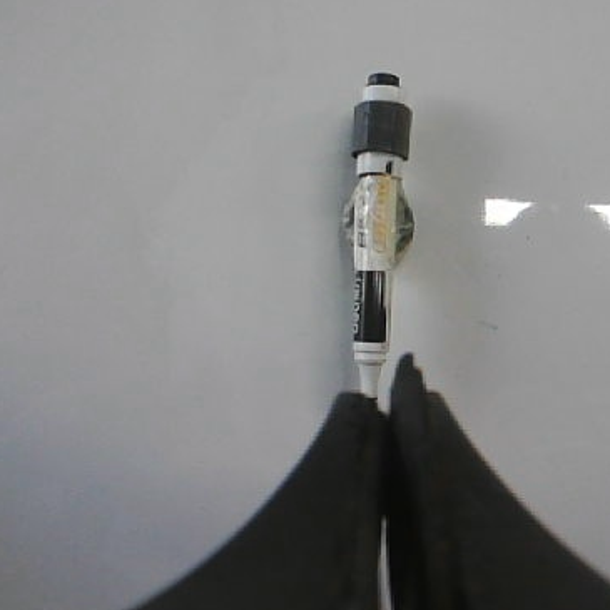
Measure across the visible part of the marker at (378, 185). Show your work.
Physical size: about 12.5 cm
Edges: (378, 74), (378, 380)
Size in the image = 380 - 74 = 306 px
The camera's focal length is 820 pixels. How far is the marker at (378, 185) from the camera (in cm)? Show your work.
Depth = focal length * physical size / size in the image = 820 * 12.5 / 306 = 33.5 cm
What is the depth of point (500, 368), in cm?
34.9
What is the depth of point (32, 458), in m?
0.353
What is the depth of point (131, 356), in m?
0.353
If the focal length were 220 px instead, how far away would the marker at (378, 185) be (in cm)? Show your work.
Depth = focal length * physical size / size in the image = 220 * 12.5 / 306 = 9.0 cm
